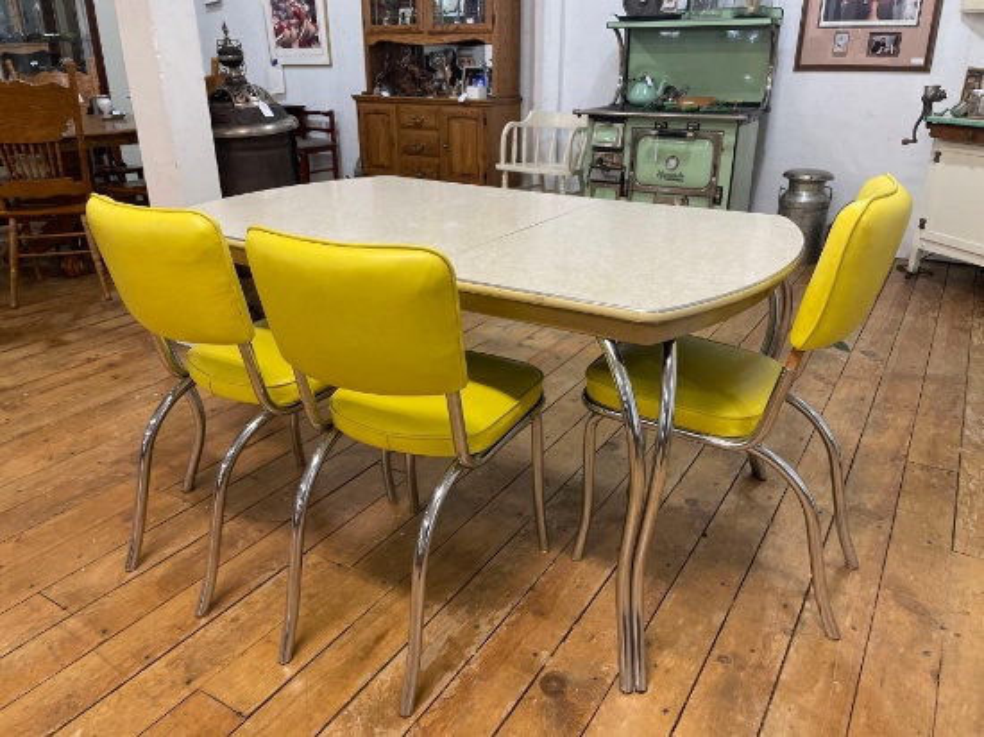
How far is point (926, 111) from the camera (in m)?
3.660
